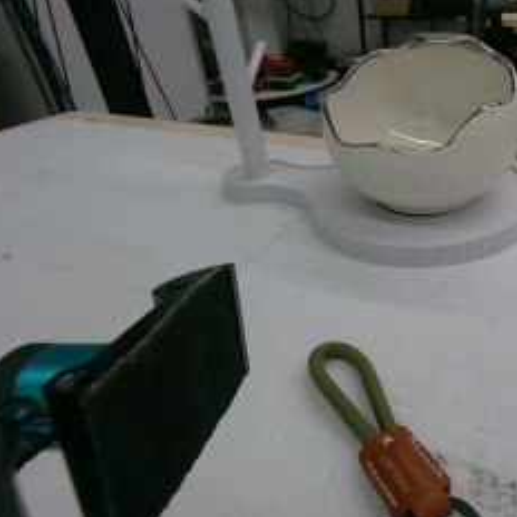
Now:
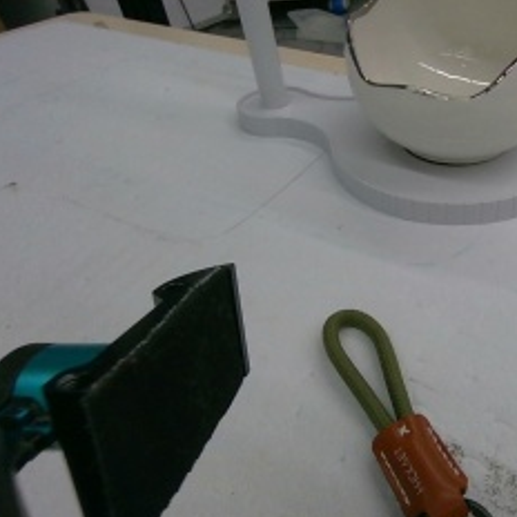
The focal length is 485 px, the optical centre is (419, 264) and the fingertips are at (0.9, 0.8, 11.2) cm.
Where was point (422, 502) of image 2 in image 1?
[408, 501]
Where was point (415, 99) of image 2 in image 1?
[385, 155]
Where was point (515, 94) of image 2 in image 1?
[474, 147]
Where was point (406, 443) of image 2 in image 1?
[390, 450]
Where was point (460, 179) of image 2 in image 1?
[431, 226]
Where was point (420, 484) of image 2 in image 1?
[405, 484]
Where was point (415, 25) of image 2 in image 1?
[383, 98]
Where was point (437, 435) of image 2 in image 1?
[421, 444]
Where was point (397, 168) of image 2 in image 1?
[373, 220]
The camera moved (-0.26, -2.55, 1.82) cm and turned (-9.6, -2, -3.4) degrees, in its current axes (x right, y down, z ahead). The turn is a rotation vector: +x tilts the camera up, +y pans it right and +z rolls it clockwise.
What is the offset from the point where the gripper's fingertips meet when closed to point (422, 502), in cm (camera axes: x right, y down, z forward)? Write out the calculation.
In image 1: (408, 501)
Lens distortion: small
With the camera's turn undone = (408, 501) rotated by (9.6, 2, 3.4) degrees = (414, 407)
Parallax in y = 407 - 502 = -95 px
Pixels from centre = 407 - 264 = 143 px
Depth = (focal length * move down - pixels from centre * move ahead) / parallax = (485 * (-2.55) - 143 * 1.82) / (-95) = (-1236.75 - 260.26) / (-95) = -1497.01 / (-95) = 15.8 cm
Right of the camera = (x - centre x) * depth / focal length = (422 - 419) * 15.8 / 485 = 0.1 cm
Down from the camera = (y - centre y) * depth / focal length = (502 - 264) * 15.8 / 485 = 7.8 cm
From the fingertips = (right, down, depth) - fingertips = (0.1, 7.8, 15.8) - (0.9, 0.8, 11.2) = (-0.8, 7.0, 4.6) cm
Between the fingers? no
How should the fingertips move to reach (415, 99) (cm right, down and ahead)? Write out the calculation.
In image 1: (385, 155)
Lens distortion: small
With the camera's turn undone = (385, 155) rotated by (9.6, 2, 3.4) degrees = (410, 64)
Parallax in y = 64 - 99 = -35 px
Pixels from centre = 64 - 264 = -200 px
Depth = (focal length * move down - pixels from centre * move ahead) / parallax = (485 * (-2.55) - (-200) * 1.82) / (-35) = (-1236.75 - (-364)) / (-35) = -872.75 / (-35) = 24.9 cm
Right of the camera = (x - centre x) * depth / focal length = (415 - 419) * 24.9 / 485 = -0.2 cm
Down from the camera = (y - centre y) * depth / focal length = (99 - 264) * 24.9 / 485 = -8.5 cm
From the fingertips = (right, down, depth) - fingertips = (-0.2, -8.5, 24.9) - (0.9, 0.8, 11.2) = (-1.1, -9.3, 13.7) cm
Between the fingers? no
